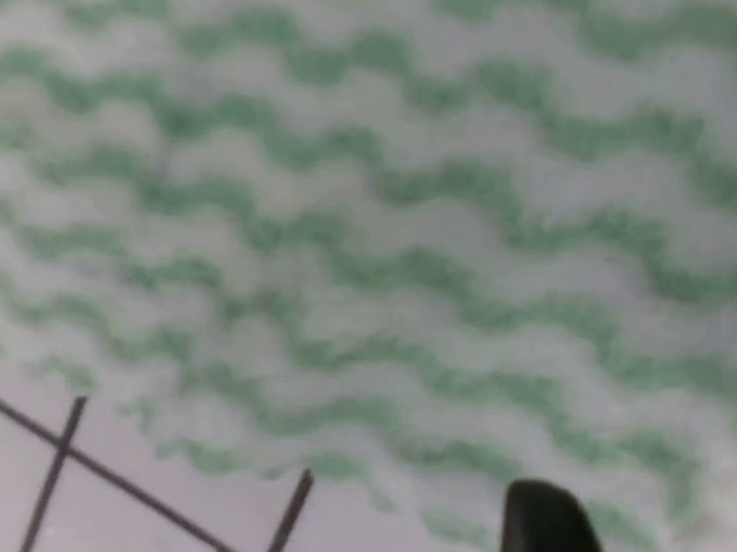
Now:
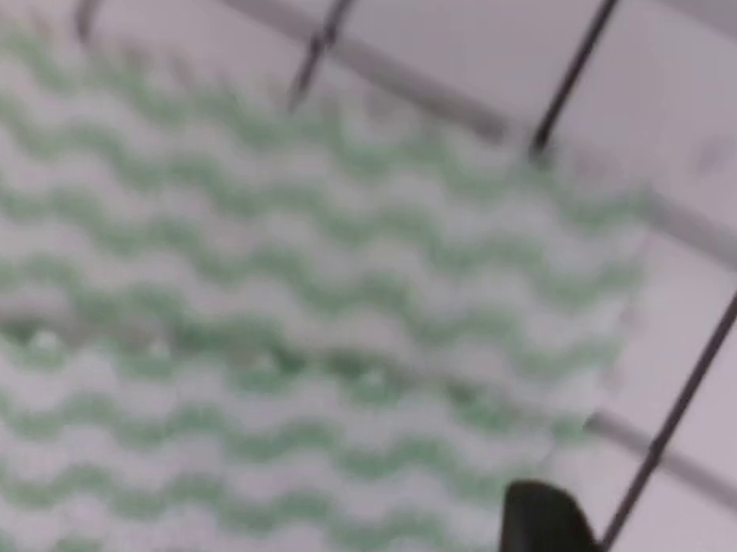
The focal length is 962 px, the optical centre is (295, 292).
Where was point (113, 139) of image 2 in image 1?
out of view
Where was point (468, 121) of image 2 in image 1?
out of view
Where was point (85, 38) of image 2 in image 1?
out of view
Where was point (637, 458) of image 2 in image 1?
out of view
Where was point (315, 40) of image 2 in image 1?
out of view
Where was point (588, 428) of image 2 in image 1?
out of view
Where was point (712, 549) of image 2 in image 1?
out of view
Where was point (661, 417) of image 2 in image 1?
out of view
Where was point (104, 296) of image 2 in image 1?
out of view
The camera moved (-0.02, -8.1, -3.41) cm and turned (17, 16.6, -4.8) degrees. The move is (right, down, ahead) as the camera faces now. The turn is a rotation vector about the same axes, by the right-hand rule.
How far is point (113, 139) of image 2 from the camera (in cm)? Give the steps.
Match in image 1: out of view, so can't triangulate
Depth by eye ≈ 20.1 cm
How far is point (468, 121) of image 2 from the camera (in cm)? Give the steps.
Match in image 1: out of view, so can't triangulate
Depth by eye ≈ 19.4 cm
